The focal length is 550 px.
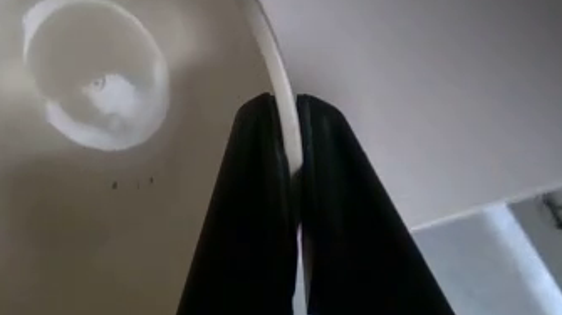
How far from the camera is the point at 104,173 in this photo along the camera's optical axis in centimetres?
18.8

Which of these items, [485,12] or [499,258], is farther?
[499,258]

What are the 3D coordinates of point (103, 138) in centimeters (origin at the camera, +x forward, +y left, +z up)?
(18.7, 6.2, 0.7)

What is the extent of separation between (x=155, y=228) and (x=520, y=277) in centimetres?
49.4

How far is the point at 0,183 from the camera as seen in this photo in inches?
7.11

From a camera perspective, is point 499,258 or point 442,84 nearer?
point 442,84

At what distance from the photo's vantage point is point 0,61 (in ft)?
0.587

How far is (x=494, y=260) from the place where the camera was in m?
0.577

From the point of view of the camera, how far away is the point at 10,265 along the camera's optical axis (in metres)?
0.174

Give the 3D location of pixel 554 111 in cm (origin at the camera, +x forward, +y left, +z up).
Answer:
(17.7, -8.5, 1.5)

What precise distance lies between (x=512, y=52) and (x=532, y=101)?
1.7cm

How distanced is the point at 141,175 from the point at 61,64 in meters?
0.047

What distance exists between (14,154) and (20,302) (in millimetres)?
49

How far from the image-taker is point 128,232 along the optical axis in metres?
0.180

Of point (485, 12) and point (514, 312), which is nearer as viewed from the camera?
point (485, 12)

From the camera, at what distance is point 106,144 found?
0.188 m

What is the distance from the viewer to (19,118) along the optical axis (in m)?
0.183

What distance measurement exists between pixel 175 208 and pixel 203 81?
0.042 meters

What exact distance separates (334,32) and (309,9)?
1.3 centimetres

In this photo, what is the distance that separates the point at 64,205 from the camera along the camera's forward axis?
18.5 centimetres

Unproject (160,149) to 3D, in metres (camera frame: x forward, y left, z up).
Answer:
(0.183, 0.041, 0.003)
